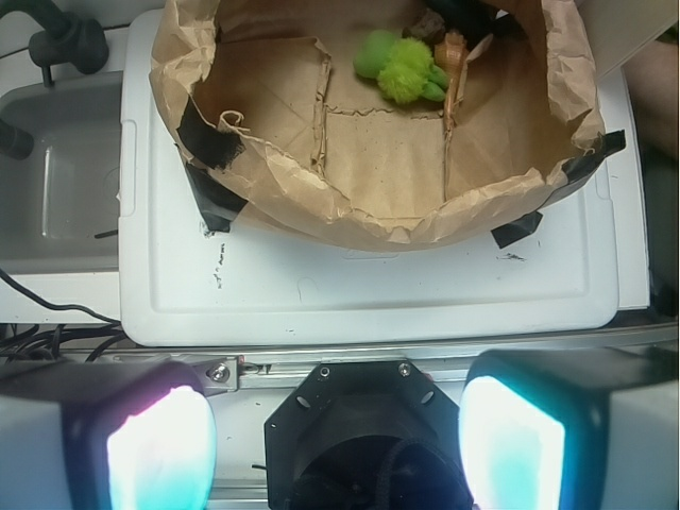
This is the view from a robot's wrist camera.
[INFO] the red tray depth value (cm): Not visible
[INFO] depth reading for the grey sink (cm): 34
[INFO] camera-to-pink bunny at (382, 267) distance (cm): Not found
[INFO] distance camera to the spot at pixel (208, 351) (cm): 28
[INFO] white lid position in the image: (372, 286)
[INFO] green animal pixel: (397, 64)
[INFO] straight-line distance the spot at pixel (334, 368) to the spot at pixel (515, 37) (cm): 29
